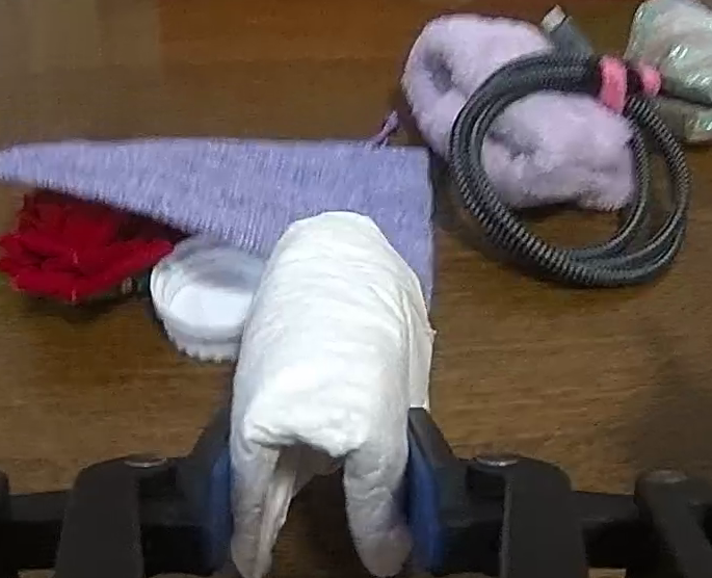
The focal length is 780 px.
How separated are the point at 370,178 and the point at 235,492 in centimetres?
16.0

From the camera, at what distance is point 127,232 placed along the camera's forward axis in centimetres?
21.5

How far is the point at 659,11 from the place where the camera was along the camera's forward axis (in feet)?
0.959

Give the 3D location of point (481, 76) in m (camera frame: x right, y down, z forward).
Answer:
(0.046, -0.076, 0.270)

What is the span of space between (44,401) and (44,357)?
17mm

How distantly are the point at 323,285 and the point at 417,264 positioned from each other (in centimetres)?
8.5

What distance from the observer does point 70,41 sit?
37.9 cm

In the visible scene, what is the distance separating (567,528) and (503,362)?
0.436 ft

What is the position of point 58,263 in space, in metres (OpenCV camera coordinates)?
(-0.083, -0.006, 0.206)

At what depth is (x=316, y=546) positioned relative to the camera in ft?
0.566

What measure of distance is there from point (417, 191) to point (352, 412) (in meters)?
0.150

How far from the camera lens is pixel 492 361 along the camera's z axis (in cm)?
21.6

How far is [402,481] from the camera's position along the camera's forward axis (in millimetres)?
125

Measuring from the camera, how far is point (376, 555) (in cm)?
13.1

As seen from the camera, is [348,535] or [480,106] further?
[480,106]

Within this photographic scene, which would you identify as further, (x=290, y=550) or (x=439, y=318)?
(x=439, y=318)

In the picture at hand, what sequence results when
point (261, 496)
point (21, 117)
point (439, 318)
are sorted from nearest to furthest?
1. point (261, 496)
2. point (439, 318)
3. point (21, 117)

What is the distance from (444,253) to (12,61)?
0.836ft

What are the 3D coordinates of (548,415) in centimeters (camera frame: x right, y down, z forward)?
(5.1, 3.4, 20.2)

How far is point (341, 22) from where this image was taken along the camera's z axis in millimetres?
392

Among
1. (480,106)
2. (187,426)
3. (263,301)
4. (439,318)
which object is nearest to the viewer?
(263,301)

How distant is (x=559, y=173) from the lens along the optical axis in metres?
0.243

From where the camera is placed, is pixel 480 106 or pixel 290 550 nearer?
pixel 290 550
